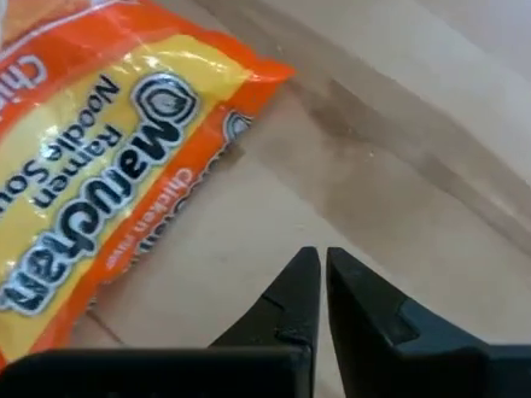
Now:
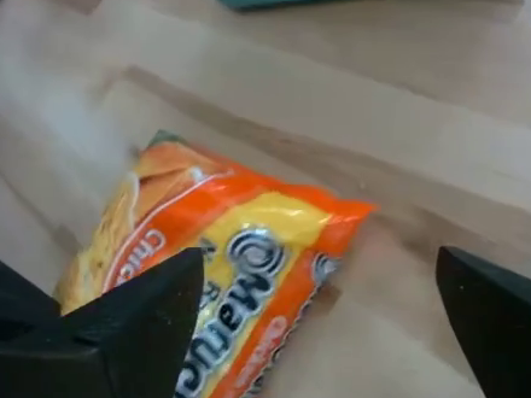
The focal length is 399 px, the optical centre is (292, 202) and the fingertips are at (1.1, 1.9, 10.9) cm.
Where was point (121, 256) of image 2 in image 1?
out of view
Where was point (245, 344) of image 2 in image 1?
[148, 192]
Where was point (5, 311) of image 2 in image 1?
out of view
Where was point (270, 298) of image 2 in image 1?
[178, 149]
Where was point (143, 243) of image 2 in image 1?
[14, 69]
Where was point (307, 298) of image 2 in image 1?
[215, 153]
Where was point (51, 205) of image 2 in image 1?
out of view
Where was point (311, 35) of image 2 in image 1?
out of view
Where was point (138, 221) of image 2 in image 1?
[9, 39]
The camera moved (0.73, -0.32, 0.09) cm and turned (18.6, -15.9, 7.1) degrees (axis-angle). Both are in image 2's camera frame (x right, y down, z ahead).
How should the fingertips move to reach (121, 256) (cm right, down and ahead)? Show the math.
Match in image 1: out of view, so can't triangulate
Estimated depth ≈ 16.9 cm
Right of the camera = (x - centre x) * depth / focal length = (121 - 292) * 16.9 / 399 = -7.2 cm
Down from the camera = (y - centre y) * depth / focal length = (256 - 202) * 16.9 / 399 = 2.3 cm
Offset = (right, down, depth) - fingertips = (-7.2, 2.3, 16.9) - (1.1, 1.9, 10.9) = (-8.3, 0.4, 6.0) cm
If I closed now, would that point be between the fingertips? no
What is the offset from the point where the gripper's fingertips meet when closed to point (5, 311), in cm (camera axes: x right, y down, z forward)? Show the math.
Match in image 1: out of view, so can't triangulate
Estimated depth ≈ 16.4 cm
Right of the camera ≈ -12.0 cm
Down from the camera ≈ 4.5 cm
Offset = (right, down, depth) - fingertips = (-12.0, 4.5, 16.4) - (1.1, 1.9, 10.9) = (-13.1, 2.6, 5.5) cm
If I closed now, would that point be between the fingertips? no
